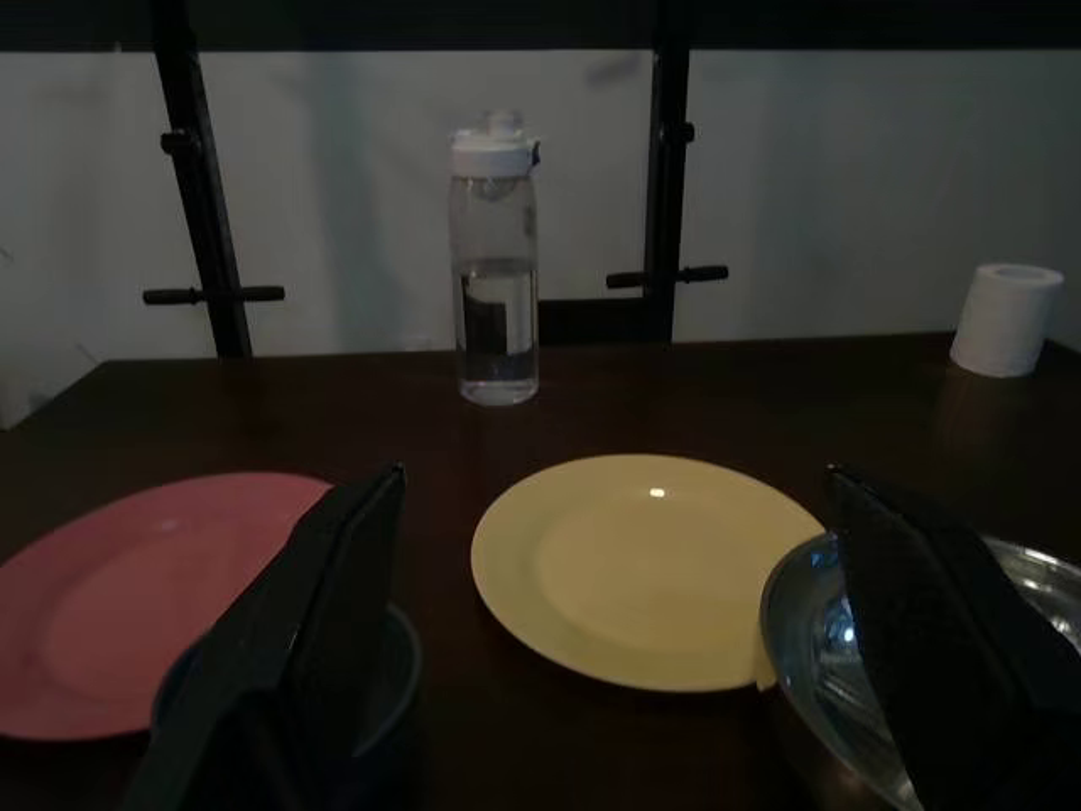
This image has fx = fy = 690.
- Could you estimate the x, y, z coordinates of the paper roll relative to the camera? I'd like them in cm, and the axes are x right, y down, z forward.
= (41.8, -7.6, 62.6)
